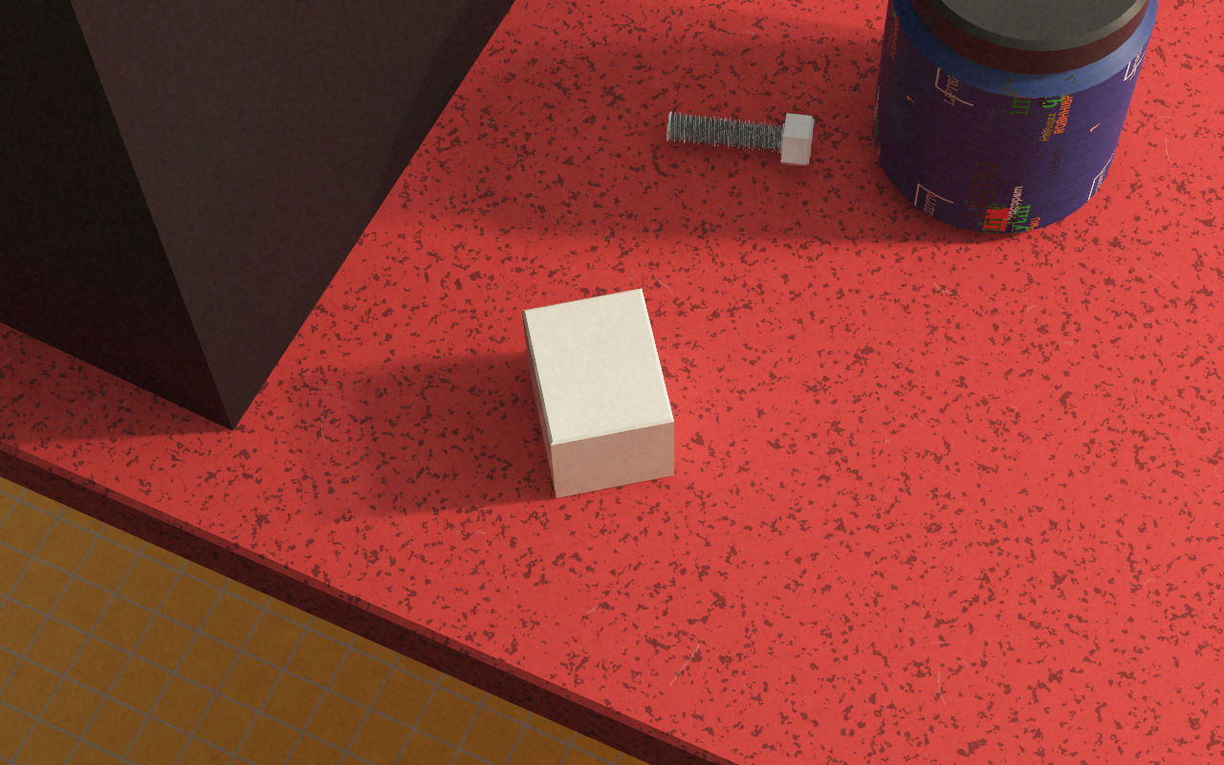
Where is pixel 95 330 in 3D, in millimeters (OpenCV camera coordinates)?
(-154, -16, 675)

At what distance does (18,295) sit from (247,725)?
0.775 meters

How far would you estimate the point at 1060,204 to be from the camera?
2.304 ft

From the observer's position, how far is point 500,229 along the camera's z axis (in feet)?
2.370

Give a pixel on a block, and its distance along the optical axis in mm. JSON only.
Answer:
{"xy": [600, 392], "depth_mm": 652}

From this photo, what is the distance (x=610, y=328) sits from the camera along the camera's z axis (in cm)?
66.2

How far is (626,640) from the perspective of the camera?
65.5 centimetres

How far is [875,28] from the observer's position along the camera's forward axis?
756 mm

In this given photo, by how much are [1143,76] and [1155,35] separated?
0.058 feet

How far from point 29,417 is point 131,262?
0.334 feet

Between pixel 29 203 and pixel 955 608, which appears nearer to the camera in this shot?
pixel 29 203

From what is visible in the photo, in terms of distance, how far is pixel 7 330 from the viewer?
709 millimetres

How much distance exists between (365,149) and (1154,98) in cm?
25.8

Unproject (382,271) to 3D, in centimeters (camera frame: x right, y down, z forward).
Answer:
(-7.3, -3.5, 71.6)

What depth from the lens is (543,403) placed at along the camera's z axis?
0.651m

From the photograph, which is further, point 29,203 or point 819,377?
point 819,377

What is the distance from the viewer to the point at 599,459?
25.96 inches

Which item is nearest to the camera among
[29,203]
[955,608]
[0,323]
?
[29,203]
